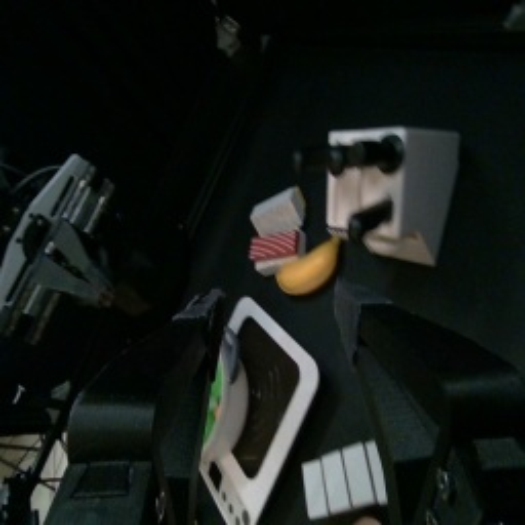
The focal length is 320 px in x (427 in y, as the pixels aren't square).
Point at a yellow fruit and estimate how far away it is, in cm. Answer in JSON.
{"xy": [306, 273], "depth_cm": 40.2}
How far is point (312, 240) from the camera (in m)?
0.440
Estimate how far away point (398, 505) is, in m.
0.098
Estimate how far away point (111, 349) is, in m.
0.706
